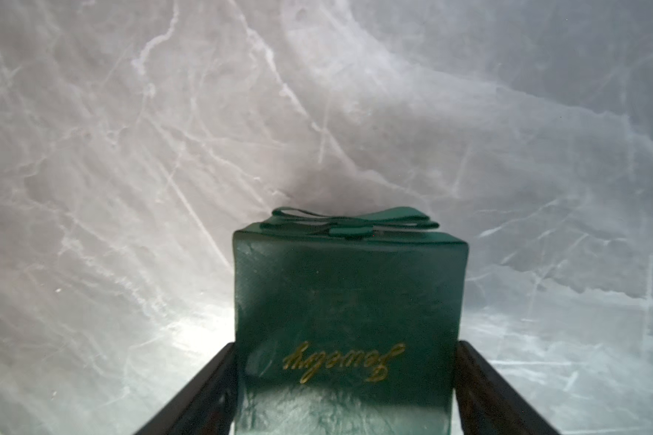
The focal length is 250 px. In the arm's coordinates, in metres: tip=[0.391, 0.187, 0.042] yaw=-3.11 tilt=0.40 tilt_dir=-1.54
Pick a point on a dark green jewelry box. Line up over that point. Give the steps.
Dark green jewelry box: pixel (348, 294)
Where the gripper would land: (348, 355)
Offset right in the picture ≈ 0.000 m
Offset up in the picture ≈ 0.024 m
Picture right, in the arm's axes = (cos(yaw), sin(yaw)) = (cos(-3.11), sin(-3.11)) = (-1.000, -0.032)
Picture up, in the arm's axes = (-sin(yaw), cos(yaw)) = (0.032, -1.000)
Move = offset right × picture right + offset up × picture up = 0.000 × (-1.000, -0.032) + 0.024 × (0.032, -1.000) = (0.001, -0.024) m
New position = tip + move = (0.391, 0.187) + (0.001, -0.024) = (0.392, 0.163) m
Length of the move = √(0.001² + (-0.024)²) = 0.024 m
Lined up before moving (within 0.02 m)? 0.024 ≥ 0.02, so no
